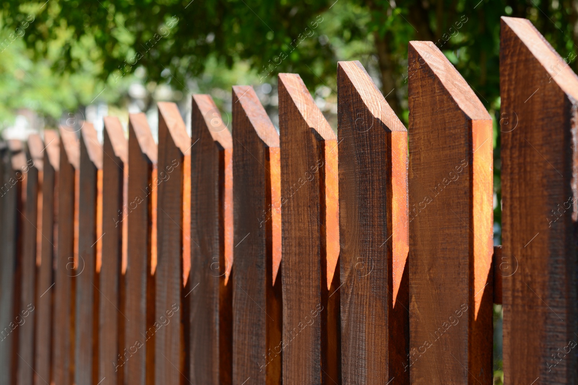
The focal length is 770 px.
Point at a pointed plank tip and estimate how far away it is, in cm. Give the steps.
Location: (305, 104)
Opposite edges: (281, 73), (331, 139)
Apparent size = √((331 - 281)² + (139 - 73)²) = 83 px
Physical size ≈ 9.5 cm
Depth = focal length · physical size / apparent size = 770 · 9.5 / 83 = 88.1 cm
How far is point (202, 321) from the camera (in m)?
0.997
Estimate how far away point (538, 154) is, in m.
0.685
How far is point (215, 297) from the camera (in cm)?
97.1
